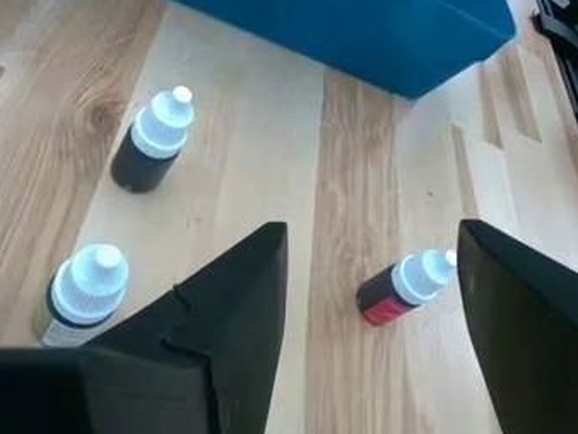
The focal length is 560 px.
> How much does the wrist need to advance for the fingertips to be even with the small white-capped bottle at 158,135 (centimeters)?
7.7
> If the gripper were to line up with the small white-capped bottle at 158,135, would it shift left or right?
left
